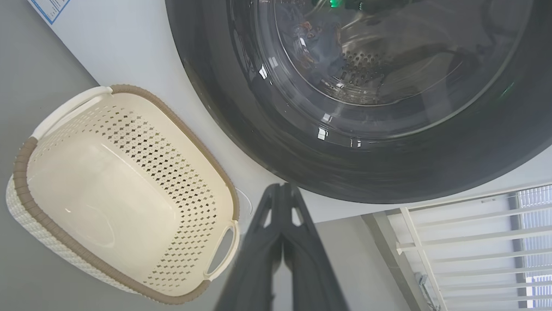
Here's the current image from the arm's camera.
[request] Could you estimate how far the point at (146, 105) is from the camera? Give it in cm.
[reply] 40.7 centimeters.
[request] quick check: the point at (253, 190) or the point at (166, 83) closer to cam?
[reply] The point at (166, 83).
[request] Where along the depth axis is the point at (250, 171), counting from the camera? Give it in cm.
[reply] 47.8 centimeters.
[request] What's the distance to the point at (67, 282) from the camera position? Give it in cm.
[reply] 36.2 centimeters.
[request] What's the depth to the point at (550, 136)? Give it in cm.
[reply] 25.1 centimeters.
